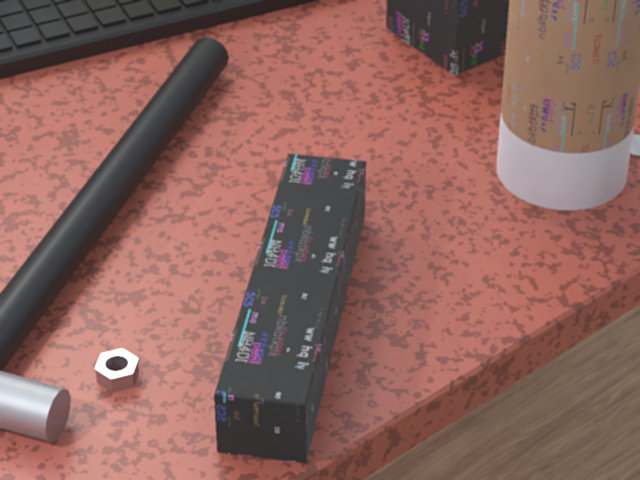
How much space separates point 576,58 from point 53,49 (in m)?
0.350

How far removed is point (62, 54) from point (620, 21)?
371 millimetres

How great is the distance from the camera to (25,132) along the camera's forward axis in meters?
1.055

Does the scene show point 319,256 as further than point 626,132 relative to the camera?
No

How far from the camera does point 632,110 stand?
0.975 meters

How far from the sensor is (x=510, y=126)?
98.6 cm

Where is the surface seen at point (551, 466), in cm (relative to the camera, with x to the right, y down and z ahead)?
(24.1, 23.6, 182.0)

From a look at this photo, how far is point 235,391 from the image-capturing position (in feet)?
2.701

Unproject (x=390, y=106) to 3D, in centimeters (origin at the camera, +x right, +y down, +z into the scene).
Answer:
(4.3, -8.2, 107.6)

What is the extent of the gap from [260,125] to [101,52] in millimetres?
129

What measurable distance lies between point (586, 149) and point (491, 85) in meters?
0.139

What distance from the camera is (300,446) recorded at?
2.738 ft

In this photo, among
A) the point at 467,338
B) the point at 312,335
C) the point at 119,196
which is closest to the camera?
the point at 312,335

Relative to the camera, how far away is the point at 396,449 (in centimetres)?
88.0

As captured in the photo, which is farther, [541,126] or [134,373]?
[541,126]

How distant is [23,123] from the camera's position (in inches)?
41.81

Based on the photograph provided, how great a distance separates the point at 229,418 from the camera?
831 mm

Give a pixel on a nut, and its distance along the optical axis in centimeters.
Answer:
(117, 363), 89.0 centimeters
